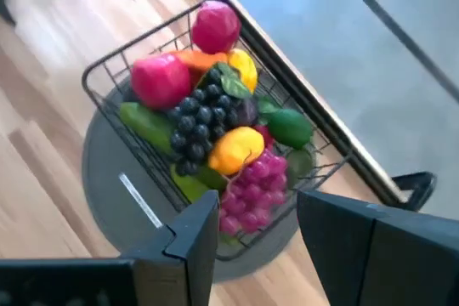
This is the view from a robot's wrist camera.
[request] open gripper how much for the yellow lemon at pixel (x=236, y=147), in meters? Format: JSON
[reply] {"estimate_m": 0.041}
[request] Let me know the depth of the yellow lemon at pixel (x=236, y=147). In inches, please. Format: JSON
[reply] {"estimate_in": 12.2}
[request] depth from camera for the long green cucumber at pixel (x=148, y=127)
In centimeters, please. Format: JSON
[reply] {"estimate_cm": 32.9}
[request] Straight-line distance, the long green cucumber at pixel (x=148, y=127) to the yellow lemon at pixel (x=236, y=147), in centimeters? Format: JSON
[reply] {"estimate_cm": 11.0}
